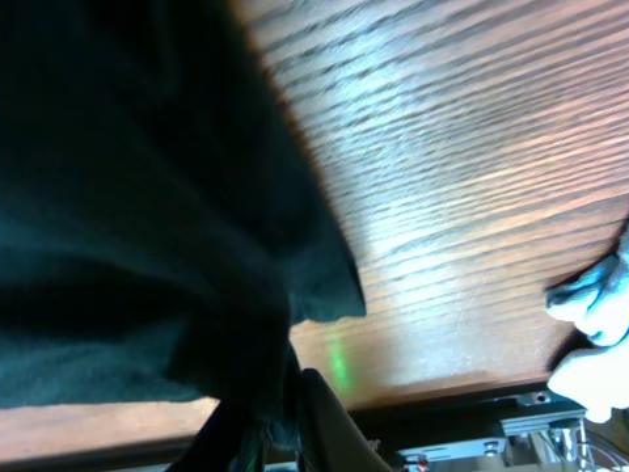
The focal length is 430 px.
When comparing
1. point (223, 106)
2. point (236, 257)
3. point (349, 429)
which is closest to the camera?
point (349, 429)

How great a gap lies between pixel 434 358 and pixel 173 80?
0.197 metres

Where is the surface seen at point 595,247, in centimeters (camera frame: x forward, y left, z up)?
(14.9, -9.3, -0.4)

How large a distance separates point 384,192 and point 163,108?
0.060 meters

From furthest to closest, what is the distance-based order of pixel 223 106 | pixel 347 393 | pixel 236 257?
pixel 347 393
pixel 236 257
pixel 223 106

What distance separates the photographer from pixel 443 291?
0.543ft

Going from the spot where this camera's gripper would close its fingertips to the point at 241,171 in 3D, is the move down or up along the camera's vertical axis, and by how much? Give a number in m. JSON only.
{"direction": "up", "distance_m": 0.050}

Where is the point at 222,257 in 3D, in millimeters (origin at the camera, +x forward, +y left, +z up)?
(119, 26, -6)

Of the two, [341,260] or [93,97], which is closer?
[93,97]

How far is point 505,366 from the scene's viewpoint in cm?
25.0

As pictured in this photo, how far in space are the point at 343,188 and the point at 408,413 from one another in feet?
0.797

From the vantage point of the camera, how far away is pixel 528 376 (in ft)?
0.893

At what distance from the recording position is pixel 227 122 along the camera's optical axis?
0.291 ft

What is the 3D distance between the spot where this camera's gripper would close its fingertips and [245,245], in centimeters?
4.1

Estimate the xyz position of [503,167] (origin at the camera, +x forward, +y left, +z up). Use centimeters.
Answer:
(11.1, -4.8, 1.7)

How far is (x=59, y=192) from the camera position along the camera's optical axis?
93 mm

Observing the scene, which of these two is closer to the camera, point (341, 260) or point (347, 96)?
point (347, 96)

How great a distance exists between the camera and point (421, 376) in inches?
10.02

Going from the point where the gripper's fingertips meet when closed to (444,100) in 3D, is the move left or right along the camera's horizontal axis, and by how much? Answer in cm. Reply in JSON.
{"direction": "right", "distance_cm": 3.6}

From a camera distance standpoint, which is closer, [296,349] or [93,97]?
[93,97]

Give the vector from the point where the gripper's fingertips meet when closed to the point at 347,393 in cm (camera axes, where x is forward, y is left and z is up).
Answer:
(17.8, -2.9, -6.6)

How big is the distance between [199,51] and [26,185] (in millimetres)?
51

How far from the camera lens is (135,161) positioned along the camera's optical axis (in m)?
0.091

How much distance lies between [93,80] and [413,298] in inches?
5.24

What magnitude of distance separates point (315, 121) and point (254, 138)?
14 mm

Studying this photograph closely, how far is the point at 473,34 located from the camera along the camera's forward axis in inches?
3.16

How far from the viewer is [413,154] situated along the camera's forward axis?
0.104m
